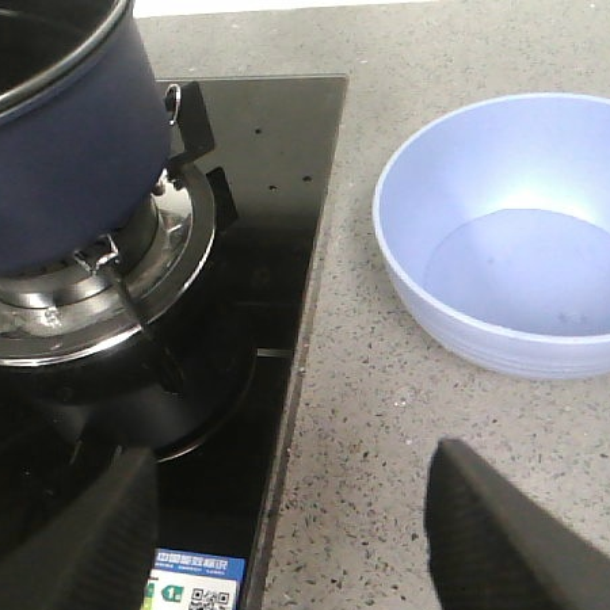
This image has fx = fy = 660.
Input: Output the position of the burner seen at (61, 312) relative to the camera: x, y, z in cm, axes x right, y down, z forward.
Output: (-13.0, 0.1, 36.7)
